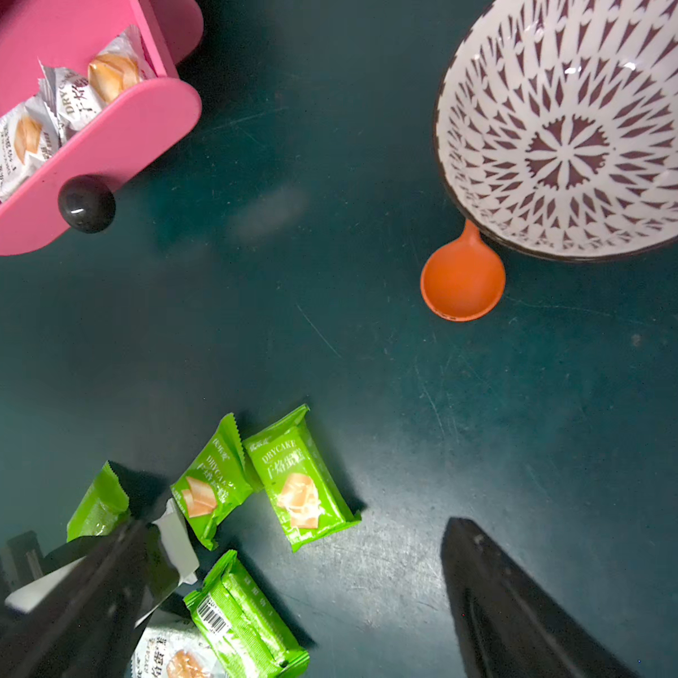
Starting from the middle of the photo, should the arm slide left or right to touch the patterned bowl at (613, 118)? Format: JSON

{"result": "right"}

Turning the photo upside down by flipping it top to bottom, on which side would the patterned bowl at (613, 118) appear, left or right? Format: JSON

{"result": "right"}

